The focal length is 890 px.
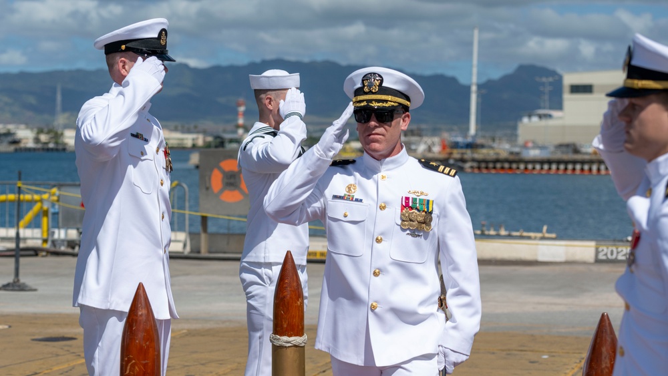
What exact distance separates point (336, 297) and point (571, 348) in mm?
4163

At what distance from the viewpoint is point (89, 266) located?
14.2 feet

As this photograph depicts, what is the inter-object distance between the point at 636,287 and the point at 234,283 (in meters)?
9.95

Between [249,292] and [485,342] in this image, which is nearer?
[249,292]

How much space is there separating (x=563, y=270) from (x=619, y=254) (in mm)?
1578

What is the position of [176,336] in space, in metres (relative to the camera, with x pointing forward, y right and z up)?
(8.04, -1.42, -1.34)

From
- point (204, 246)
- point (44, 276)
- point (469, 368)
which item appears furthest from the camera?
point (204, 246)

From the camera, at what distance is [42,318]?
903 centimetres

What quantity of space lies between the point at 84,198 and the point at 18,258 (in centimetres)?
739

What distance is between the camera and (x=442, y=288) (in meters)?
4.15

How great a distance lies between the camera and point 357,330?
3926 mm

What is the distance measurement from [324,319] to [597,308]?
7.21 m

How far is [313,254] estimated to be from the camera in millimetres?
14828

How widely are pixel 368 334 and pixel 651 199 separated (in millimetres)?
1531

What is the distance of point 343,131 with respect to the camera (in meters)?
4.01

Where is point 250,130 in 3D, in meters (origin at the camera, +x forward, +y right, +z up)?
(5.66, -0.53, 0.37)

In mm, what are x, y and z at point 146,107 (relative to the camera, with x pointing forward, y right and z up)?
(4496, -947, 405)

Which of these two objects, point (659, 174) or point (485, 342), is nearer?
point (659, 174)

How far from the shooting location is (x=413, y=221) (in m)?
3.96

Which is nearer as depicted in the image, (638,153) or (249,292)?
(638,153)

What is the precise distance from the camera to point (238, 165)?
556 centimetres

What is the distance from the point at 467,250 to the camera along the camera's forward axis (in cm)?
391

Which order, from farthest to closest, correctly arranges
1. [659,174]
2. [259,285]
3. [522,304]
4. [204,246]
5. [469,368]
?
[204,246] → [522,304] → [469,368] → [259,285] → [659,174]
